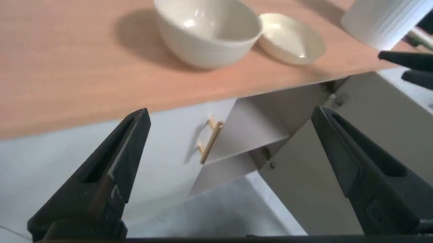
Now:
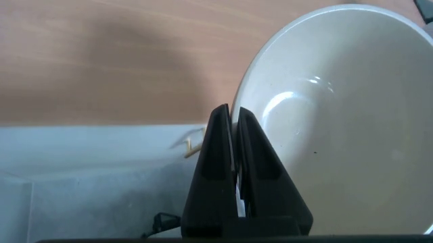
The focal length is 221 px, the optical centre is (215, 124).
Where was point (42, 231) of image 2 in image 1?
out of view
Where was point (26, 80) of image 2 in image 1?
[43, 93]
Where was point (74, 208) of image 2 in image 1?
out of view
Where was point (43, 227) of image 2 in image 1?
out of view
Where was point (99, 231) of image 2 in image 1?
out of view
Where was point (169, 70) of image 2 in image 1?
[163, 66]
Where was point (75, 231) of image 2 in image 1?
out of view
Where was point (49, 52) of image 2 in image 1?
[58, 70]
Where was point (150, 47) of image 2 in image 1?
[142, 53]
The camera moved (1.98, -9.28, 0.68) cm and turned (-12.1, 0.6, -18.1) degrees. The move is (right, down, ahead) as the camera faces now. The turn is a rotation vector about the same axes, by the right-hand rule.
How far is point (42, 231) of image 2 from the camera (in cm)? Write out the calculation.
In image 1: out of view, so can't triangulate
Depth by eye: about 74.6 cm
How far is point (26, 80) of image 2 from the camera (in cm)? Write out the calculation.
In image 1: (43, 93)
Lens distortion: small
With the camera's turn undone = (43, 93) rotated by (12.1, -0.6, 18.1) degrees = (52, -15)
Disparity in y = -15 - 80 = -95 px
Pixels from centre = -15 - 124 = -139 px
Depth = (focal length * move down - pixels from centre * move ahead) / disparity = (221 * (-9.28) - (-139) * 0.68) / (-95) = (-2050.88 - (-94.52)) / (-95) = -1956.36 / (-95) = 20.6 cm
